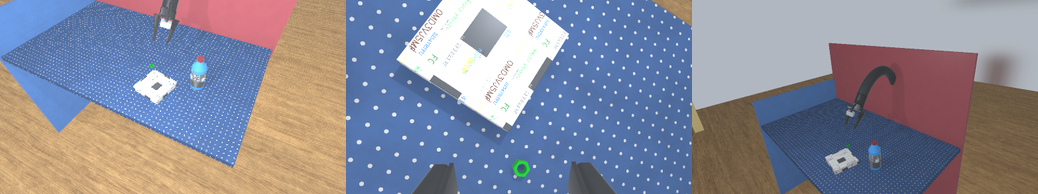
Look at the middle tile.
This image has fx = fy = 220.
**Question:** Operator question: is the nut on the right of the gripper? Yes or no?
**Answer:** Yes

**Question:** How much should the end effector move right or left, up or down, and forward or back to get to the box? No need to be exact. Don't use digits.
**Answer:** Left: three centimetres / up: one centimetre / forward: nineteen centimetres

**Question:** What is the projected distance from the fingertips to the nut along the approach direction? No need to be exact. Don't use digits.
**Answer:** Fourteen centimetres

